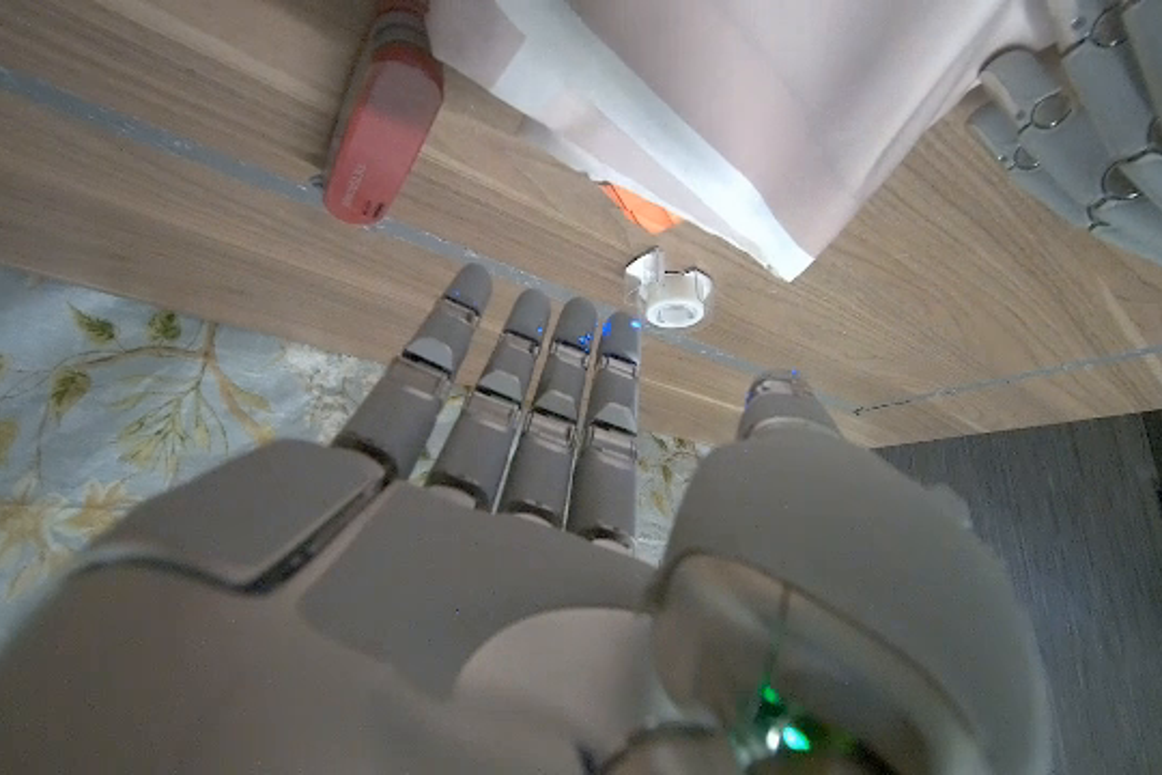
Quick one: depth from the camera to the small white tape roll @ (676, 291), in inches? It's 13.3 in away.
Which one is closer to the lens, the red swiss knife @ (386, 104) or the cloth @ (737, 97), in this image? The cloth sits closer.
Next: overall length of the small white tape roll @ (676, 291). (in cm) Roughly 6.5 cm.
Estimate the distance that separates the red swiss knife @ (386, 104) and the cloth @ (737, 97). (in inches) Somewhere around 5.3 in.
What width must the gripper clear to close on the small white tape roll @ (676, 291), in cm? Maybe 4.0 cm.
